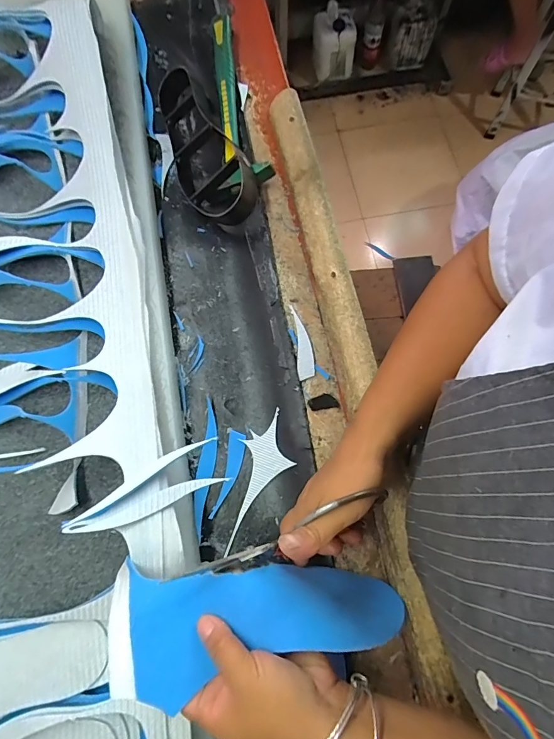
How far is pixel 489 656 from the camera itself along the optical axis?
0.636 ft

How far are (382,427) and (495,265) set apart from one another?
0.514 ft

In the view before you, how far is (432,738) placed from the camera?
25.2 centimetres

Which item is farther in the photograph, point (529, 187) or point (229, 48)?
point (229, 48)

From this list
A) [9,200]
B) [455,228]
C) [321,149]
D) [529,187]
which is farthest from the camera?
[321,149]

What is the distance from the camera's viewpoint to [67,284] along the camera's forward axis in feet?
1.451

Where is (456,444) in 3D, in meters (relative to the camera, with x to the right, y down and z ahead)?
(0.113, 0.047, 0.232)

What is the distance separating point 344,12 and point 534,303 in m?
1.676

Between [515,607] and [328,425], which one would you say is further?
[328,425]

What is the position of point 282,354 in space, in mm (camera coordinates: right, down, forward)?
(7, -17, 454)

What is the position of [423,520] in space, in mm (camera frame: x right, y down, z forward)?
(107, 110, 270)

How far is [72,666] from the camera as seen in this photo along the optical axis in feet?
1.138

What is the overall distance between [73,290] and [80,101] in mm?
232

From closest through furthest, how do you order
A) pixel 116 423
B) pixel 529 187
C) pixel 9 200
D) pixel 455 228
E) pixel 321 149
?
pixel 529 187, pixel 116 423, pixel 9 200, pixel 455 228, pixel 321 149

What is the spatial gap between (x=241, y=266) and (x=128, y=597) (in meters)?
0.378

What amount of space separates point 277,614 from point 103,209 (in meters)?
0.463

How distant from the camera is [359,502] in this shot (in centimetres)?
28.9

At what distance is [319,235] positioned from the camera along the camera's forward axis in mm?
457

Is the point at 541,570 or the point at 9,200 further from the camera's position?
the point at 9,200

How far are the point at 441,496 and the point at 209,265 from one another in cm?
39.6

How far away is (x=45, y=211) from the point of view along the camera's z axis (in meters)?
0.478

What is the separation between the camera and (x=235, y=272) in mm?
495

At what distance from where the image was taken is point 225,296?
0.492 meters
